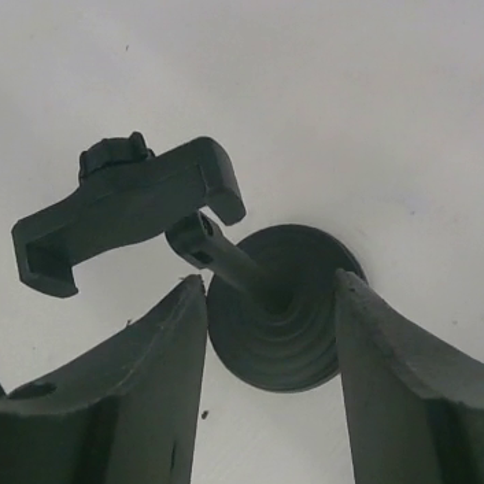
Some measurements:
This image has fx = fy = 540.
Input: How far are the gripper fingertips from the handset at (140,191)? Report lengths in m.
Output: Not found.
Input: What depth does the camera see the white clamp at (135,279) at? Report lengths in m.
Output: No white clamp in view.
